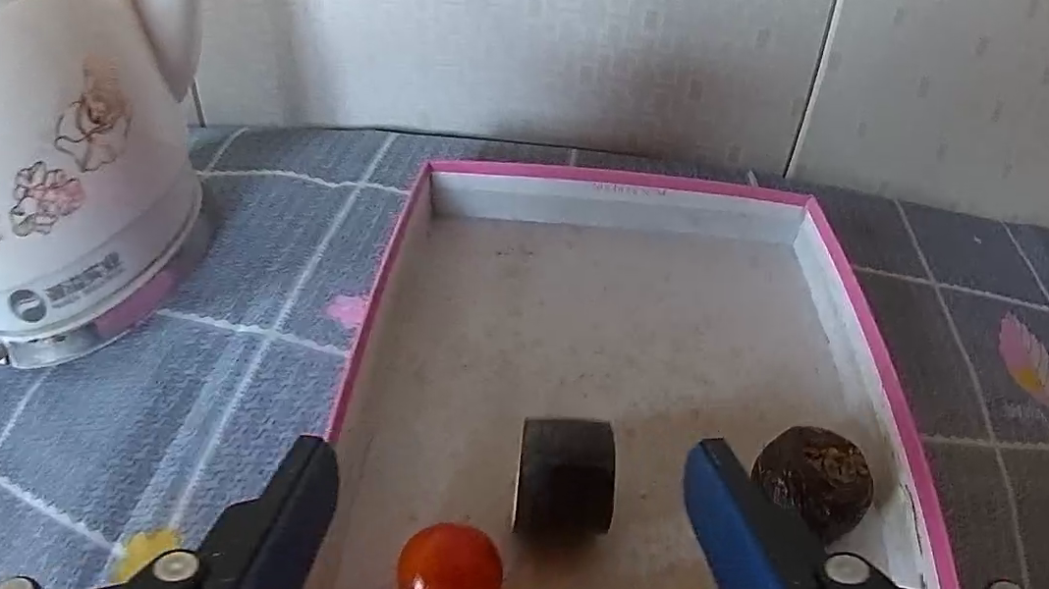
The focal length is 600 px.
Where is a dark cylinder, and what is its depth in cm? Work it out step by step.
Position in the image: (565, 476)
Edges: (516, 480), (615, 488)
Size in the image = √((615 - 516)² + (488 - 480)²) = 99 px
True size ≈ 2.6 cm
Depth = focal length · true size / size in the image = 600 · 2.6 / 99 = 15.8 cm
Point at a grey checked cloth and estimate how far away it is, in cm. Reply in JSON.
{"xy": [141, 424], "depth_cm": 19.3}
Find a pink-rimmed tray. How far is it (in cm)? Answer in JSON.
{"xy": [710, 320], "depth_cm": 24.2}
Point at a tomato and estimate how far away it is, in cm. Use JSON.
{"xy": [447, 574], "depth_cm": 14.1}
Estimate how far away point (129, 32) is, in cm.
19.7
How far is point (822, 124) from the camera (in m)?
0.315
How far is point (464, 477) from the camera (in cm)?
18.8
